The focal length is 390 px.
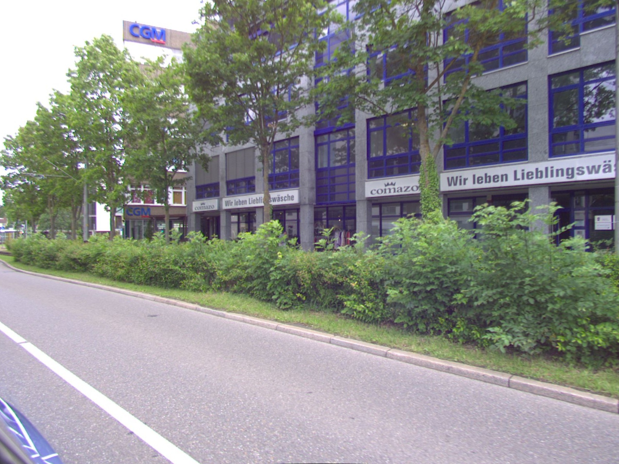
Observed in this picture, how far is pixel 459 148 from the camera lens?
15.0 m

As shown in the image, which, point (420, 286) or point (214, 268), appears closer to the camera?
point (420, 286)

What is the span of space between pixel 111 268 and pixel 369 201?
10935 millimetres

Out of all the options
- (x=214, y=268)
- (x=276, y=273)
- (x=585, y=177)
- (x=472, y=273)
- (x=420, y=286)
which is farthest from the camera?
(x=585, y=177)

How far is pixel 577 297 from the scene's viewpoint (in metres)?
4.12

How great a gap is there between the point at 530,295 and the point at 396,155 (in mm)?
13197

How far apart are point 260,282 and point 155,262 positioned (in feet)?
13.3

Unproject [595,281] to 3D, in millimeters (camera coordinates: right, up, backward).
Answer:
(2970, -501, -3893)

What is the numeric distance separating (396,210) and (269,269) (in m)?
13.9

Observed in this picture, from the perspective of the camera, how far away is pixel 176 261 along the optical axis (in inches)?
396

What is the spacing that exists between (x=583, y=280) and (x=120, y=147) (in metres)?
33.8

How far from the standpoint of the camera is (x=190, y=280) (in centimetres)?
978

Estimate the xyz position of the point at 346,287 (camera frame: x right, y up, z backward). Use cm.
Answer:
(66, -97, -691)

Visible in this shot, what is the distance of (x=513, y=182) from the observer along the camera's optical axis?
526 inches

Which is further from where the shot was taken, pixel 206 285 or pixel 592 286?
pixel 206 285

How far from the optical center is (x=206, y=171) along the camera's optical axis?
2453 cm

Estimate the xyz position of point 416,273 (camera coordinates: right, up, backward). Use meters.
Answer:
(1.52, -0.58, -5.41)

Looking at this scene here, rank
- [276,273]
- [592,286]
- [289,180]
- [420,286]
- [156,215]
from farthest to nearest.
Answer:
[156,215], [289,180], [276,273], [420,286], [592,286]

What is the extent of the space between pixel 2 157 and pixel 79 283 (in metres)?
38.0

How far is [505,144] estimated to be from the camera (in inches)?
545

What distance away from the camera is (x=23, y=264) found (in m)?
21.4

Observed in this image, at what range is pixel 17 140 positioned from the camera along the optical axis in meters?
37.2

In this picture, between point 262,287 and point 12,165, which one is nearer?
point 262,287
